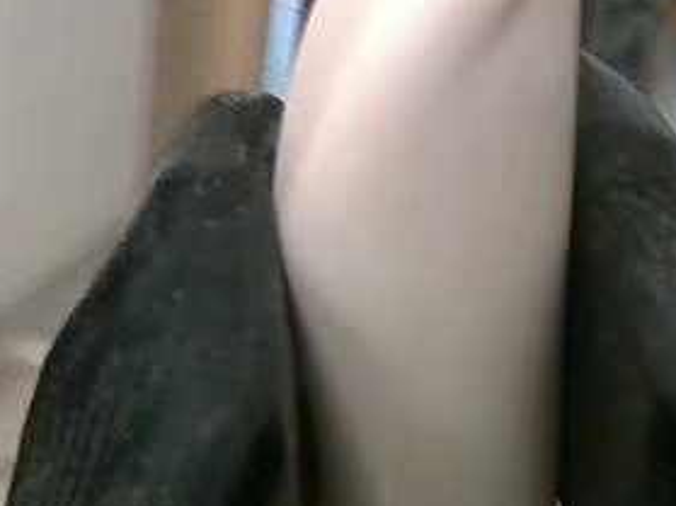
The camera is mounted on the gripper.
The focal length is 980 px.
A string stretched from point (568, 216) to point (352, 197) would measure 1.5cm.
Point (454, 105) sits 6.0cm from the camera.
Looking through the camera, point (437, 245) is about 6.3cm away.
